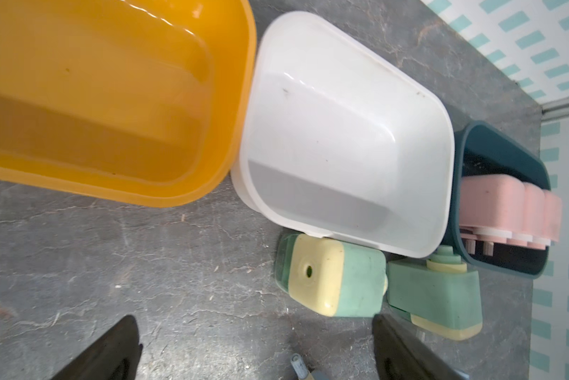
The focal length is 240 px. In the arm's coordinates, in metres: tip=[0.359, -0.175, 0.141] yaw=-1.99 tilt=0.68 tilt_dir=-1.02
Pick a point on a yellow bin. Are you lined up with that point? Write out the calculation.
Yellow bin: at (94, 101)
Spot straight below the gripper: (194, 268)
Gap right in the picture ~ -0.079 m
Gap up in the picture ~ 0.126 m
Picture right, in the arm's axes = (cos(yaw), sin(yaw)) = (cos(-1.99), sin(-1.99)) = (-0.407, -0.913)
Picture up, in the arm's axes = (-sin(yaw), cos(yaw)) = (0.913, -0.407)
Move = gap right * picture right + gap up * picture up = -0.079 * (-0.407, -0.913) + 0.126 * (0.913, -0.407) = (0.147, 0.021) m
Goal = tip + move = (0.359, -0.175) + (0.147, 0.021) = (0.506, -0.154) m
Length of the move = sqrt(0.147**2 + 0.021**2) = 0.148 m
Lined up (within 0.02 m)? 0.148 >= 0.02, so no
